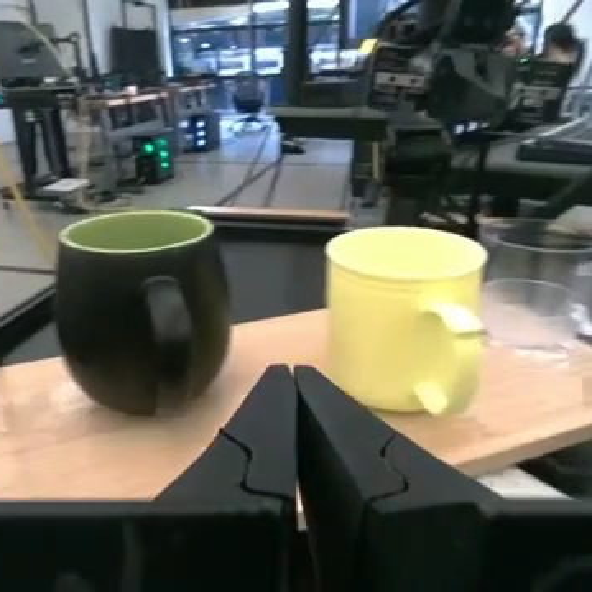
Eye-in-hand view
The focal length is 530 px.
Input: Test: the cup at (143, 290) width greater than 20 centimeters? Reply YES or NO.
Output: NO.
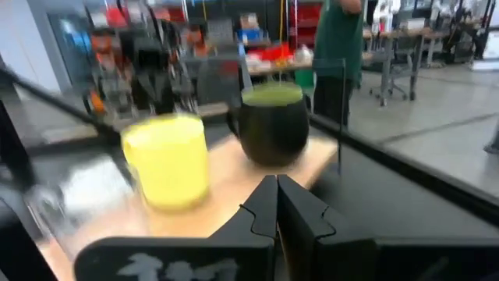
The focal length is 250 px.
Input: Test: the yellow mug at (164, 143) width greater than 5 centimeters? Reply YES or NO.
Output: YES.
